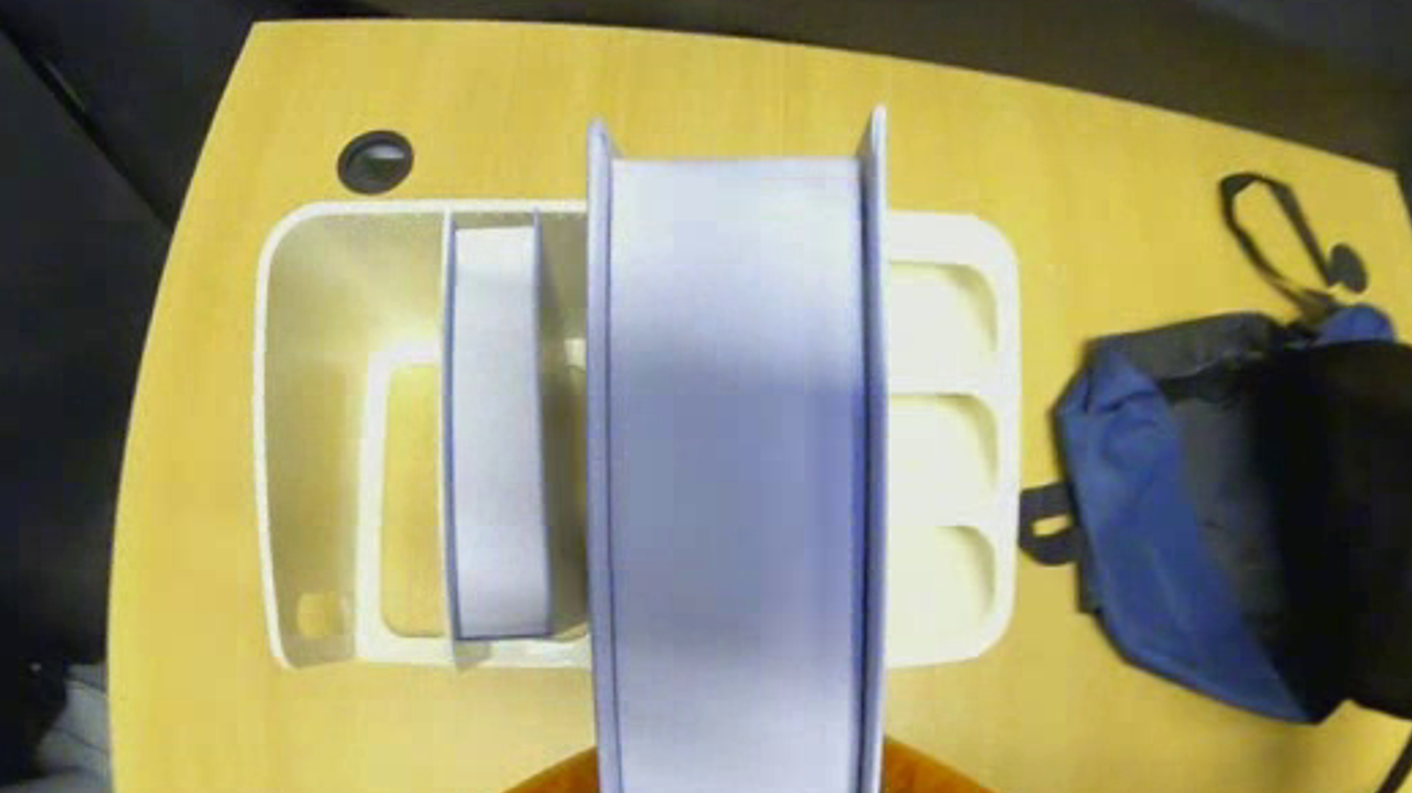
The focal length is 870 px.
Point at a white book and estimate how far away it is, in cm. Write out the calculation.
Location: (729, 241)
Edges: (592, 606), (881, 606)
Size in pixels = 881 - 592 = 289 px
Physical size ≈ 3.7 cm
Depth = focal length * physical size / size in pixels = 870 * 3.7 / 289 = 11.1 cm
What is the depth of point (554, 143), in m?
0.571
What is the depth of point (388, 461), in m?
0.483
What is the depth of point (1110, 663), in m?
0.534
